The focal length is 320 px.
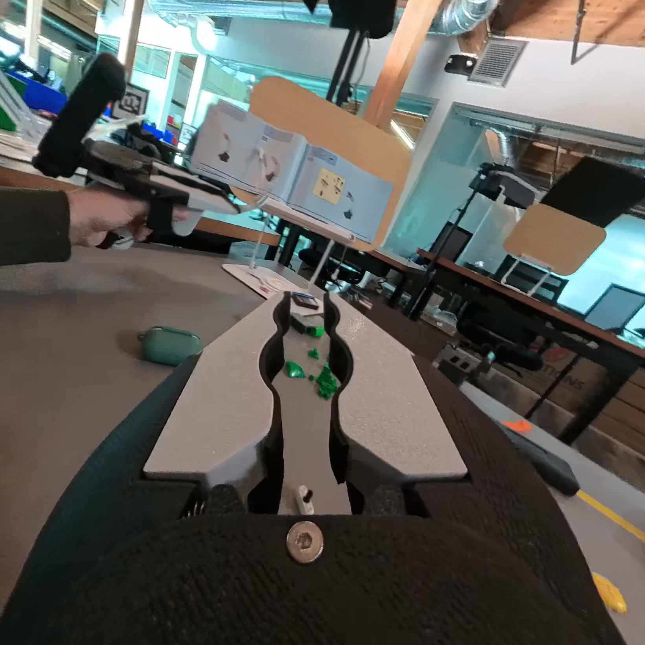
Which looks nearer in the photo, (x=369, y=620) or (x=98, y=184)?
(x=369, y=620)

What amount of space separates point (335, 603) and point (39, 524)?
207 millimetres

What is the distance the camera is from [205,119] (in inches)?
22.21

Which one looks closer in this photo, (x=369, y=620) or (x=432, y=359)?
(x=369, y=620)

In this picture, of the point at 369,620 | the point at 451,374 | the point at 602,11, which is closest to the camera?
the point at 369,620

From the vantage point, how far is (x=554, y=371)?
3.443 meters

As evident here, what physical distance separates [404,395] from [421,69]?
15.890 feet

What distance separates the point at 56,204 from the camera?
29.6 centimetres

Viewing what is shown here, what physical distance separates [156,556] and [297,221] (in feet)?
2.048

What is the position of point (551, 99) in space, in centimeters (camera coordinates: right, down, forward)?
(221.9, -216.8, 319.0)

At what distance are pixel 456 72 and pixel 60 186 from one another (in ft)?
14.330

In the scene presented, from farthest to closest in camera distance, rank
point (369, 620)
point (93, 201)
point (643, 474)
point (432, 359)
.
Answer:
point (643, 474) → point (432, 359) → point (93, 201) → point (369, 620)

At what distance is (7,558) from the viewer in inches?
5.76

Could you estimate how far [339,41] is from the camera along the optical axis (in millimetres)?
4219

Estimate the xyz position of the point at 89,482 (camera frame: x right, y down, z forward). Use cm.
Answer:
(-4.6, 3.2, 6.0)

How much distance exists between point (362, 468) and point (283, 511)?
0.655 ft

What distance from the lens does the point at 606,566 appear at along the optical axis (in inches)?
13.35

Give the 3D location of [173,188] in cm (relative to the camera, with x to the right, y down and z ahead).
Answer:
(-16.2, -14.4, 33.3)

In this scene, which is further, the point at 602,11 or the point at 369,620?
the point at 602,11

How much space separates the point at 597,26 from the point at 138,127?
13.893ft

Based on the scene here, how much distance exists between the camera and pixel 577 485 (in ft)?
1.394

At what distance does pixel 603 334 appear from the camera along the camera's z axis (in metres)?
1.369

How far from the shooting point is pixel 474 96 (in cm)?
351.5
